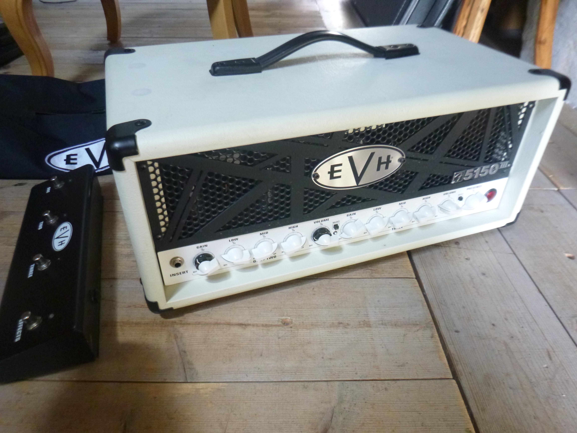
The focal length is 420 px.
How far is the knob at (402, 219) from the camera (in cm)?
57.7
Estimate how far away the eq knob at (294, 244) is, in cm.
53.3
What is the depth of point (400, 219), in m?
0.569
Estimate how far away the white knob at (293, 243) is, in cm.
53.3
